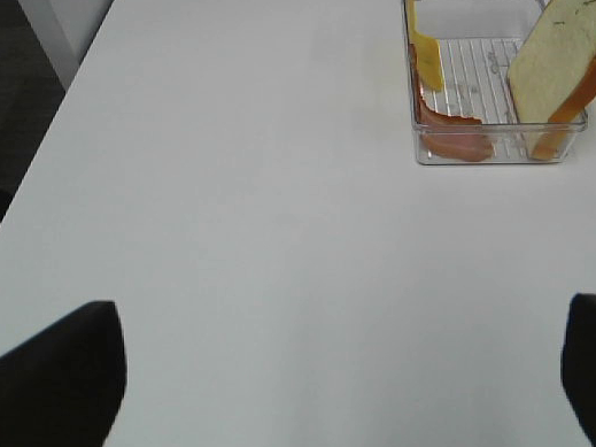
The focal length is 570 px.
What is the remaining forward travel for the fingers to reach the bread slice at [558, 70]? I'd say 13.5 inches.
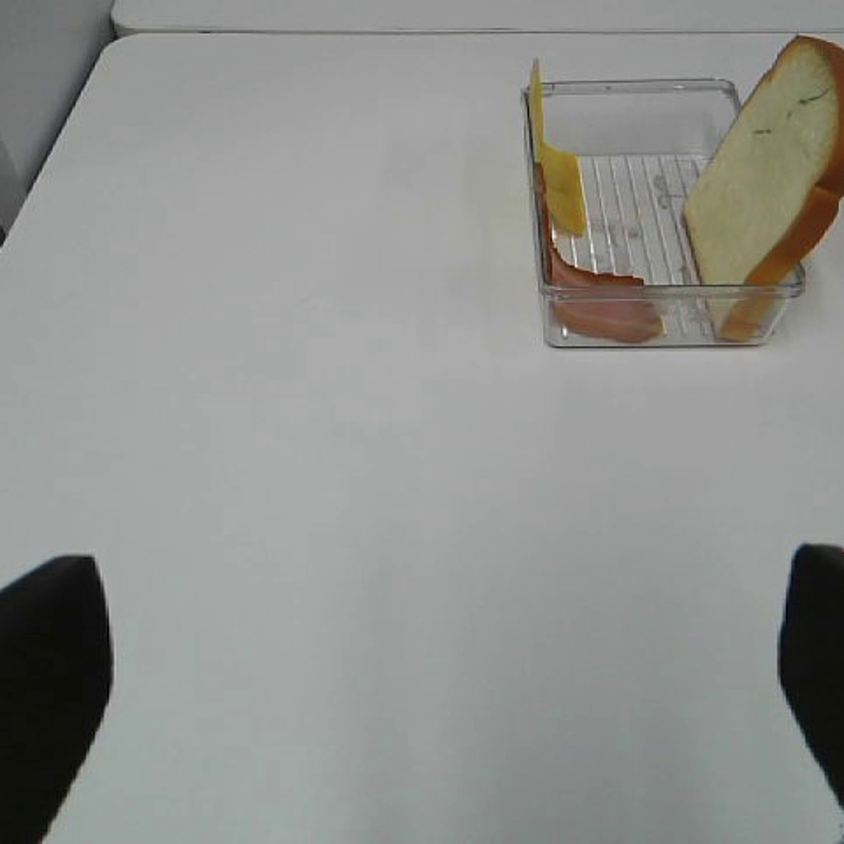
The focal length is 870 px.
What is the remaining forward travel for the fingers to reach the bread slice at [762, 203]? I'd say 13.6 inches.
